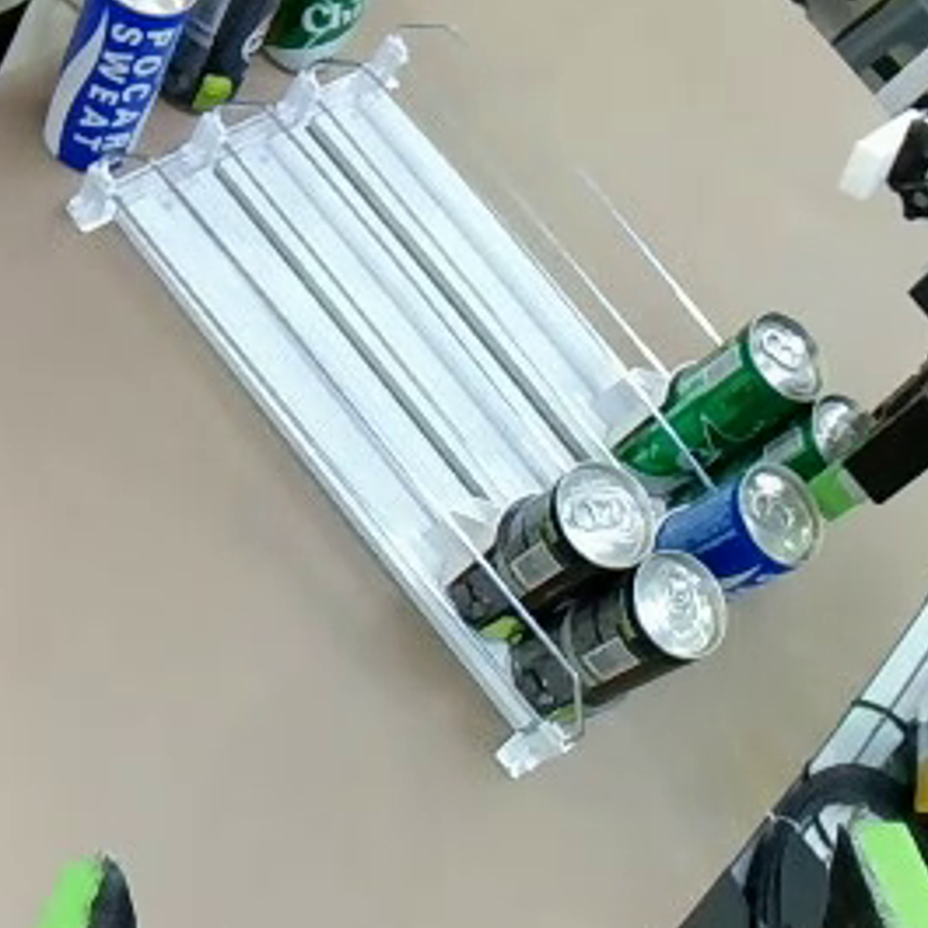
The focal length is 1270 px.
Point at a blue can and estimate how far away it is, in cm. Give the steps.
Pixel: (758, 523)
Edges: (715, 488), (769, 578)
Size in the image = √((769 - 715)² + (578 - 488)²) = 105 px
Actual size ≈ 5.0 cm
Distance = focal length × actual size / size in the image = 1270 × 5.0 / 105 = 60.5 cm
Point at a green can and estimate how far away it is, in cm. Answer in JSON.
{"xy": [758, 379], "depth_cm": 61.5}
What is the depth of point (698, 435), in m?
0.673
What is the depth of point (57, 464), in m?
0.595
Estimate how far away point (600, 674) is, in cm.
58.0
